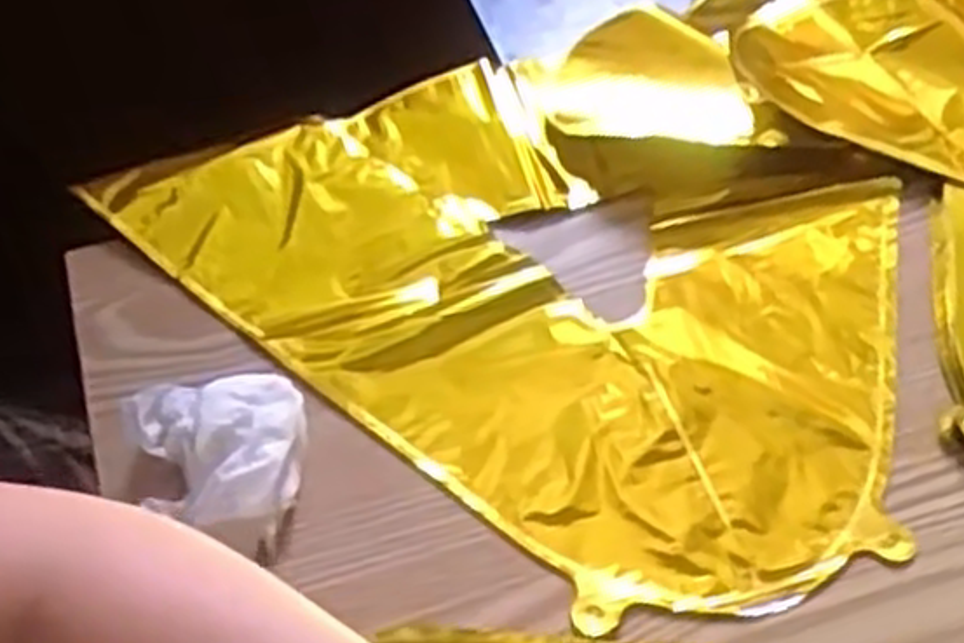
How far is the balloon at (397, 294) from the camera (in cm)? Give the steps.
Endpoints: (81, 194), (912, 552)
True size: about 36.7 cm
Size in pixels = sqrt((912 - 81)^2 + (552 - 194)^2) = 905 px
Focal length: about 1230 px
Distance from the camera = focal length * true size / size in pixels = 1230 * 36.7 / 905 = 49.9 cm
